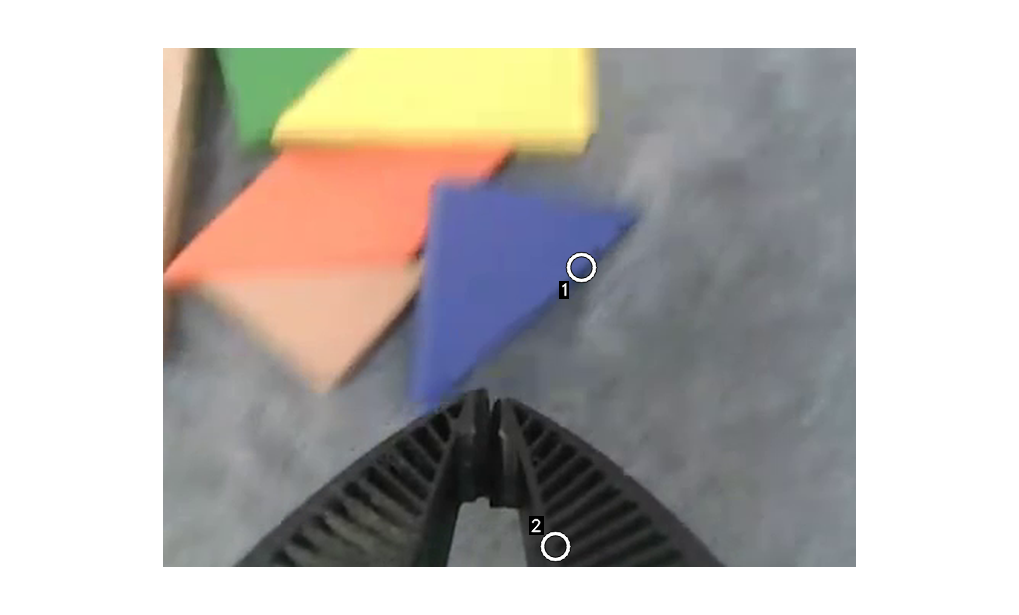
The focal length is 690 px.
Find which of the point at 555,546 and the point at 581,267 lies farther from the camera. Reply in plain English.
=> I think the point at 581,267.
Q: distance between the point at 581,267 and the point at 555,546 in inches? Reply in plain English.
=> It's about 2.7in.
